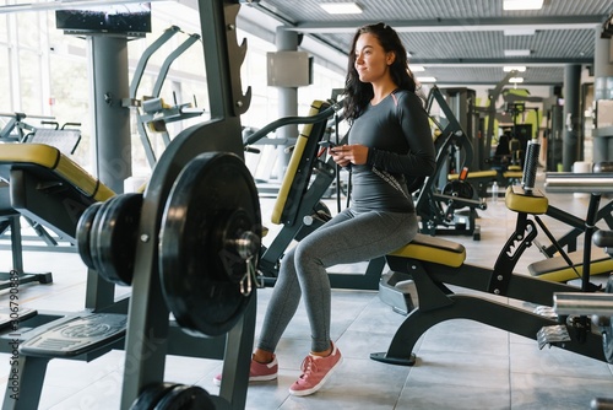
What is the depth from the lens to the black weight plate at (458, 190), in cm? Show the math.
Opposite edges: (443, 188), (473, 193)
Real size across the view: about 28.9 cm
Apparent size = sqrt((473 - 443)^2 + (193 - 188)^2) = 30 px
Focal length: about 670 px
Distance = focal length * real size / apparent size = 670 * 28.9 / 30 = 645.4 cm
